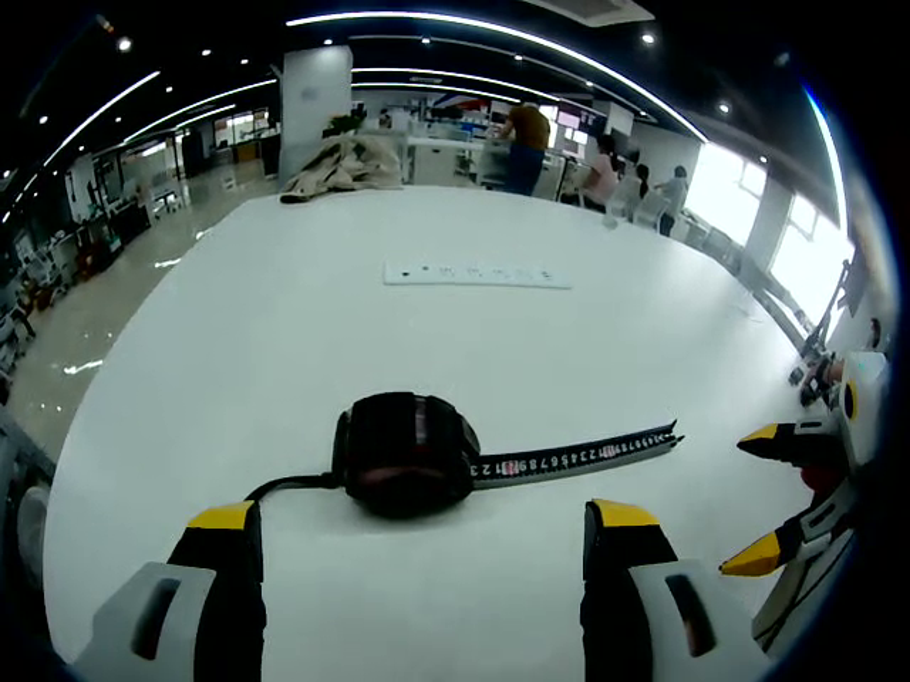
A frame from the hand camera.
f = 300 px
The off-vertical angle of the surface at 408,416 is 86°.
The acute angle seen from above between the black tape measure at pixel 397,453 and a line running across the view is 7°.
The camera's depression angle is 41°.
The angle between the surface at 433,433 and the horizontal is 24°.
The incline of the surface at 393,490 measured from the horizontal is 86°.
